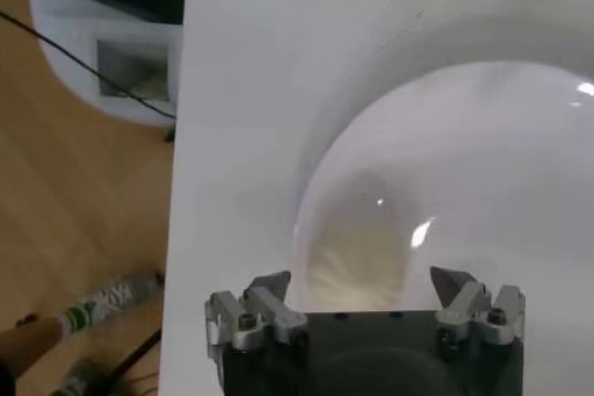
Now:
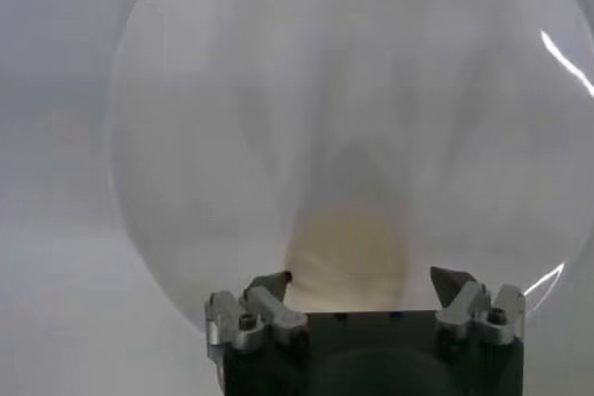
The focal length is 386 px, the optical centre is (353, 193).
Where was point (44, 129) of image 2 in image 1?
[244, 235]
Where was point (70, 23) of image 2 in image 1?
[269, 163]
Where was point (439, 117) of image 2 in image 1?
[543, 248]
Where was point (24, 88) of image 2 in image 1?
[235, 206]
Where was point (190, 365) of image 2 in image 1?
out of view
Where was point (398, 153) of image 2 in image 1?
[505, 274]
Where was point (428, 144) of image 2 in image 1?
[532, 269]
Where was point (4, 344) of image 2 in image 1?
[203, 381]
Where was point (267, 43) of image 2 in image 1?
[407, 183]
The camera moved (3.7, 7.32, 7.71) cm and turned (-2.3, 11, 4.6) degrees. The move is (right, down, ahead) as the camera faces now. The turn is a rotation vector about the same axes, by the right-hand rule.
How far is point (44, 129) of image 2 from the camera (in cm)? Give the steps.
Same point in image 1: (244, 235)
Lens distortion: small
Corrected for the turn = (244, 235) rotated by (2.3, -11, -4.6) degrees = (163, 234)
Parallax in x = 163 - 44 = 119 px
Pixels from centre = 163 - 353 = -190 px
Depth = (focal length * move right - pixels from centre * move ahead) / parallax = (386 * 3.7 - (-190) * 7.71) / 119 = (1428.2 - (-1464.9)) / 119 = 2893.1 / 119 = 24.3 cm
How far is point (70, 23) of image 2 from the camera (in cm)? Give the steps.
Same point in image 1: (269, 163)
Lens distortion: small
Corrected for the turn = (269, 163) rotated by (2.3, -11, -4.6) degrees = (184, 155)
Parallax in y = 155 - 23 = 132 px
Pixels from centre = 155 - 193 = -38 px
Depth = (focal length * move down - pixels from centre * move ahead) / parallax = (386 * 7.32 - (-38) * 7.71) / 132 = (2825.52 - (-292.98)) / 132 = 3118.5 / 132 = 23.6 cm
